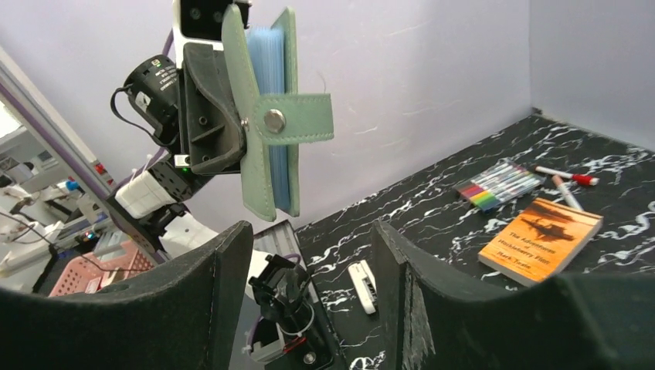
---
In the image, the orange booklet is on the right.
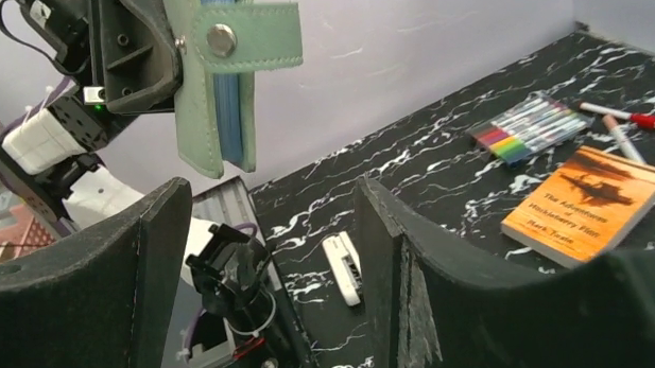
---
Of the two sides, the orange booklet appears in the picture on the right.
